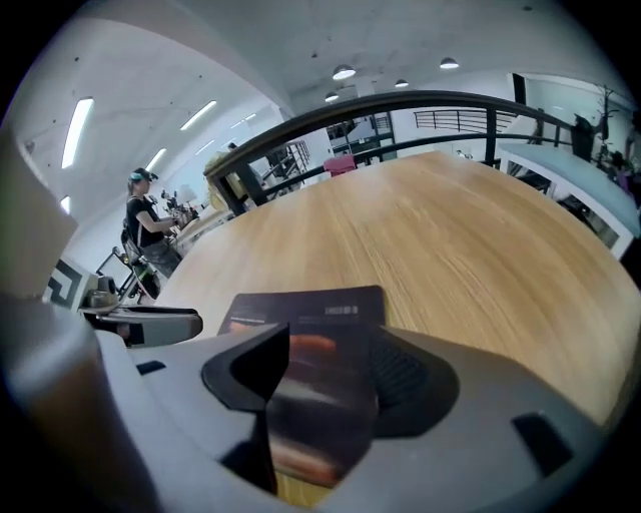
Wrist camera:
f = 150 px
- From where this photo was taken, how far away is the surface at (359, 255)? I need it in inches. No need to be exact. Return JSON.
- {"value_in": 8}
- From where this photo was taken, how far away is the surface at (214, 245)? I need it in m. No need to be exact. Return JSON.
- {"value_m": 0.47}
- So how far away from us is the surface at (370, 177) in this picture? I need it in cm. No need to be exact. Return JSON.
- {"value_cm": 42}
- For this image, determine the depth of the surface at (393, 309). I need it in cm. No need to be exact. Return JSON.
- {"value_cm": 14}
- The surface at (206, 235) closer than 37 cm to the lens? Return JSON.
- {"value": false}
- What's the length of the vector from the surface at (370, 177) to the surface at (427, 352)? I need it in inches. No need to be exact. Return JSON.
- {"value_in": 19}
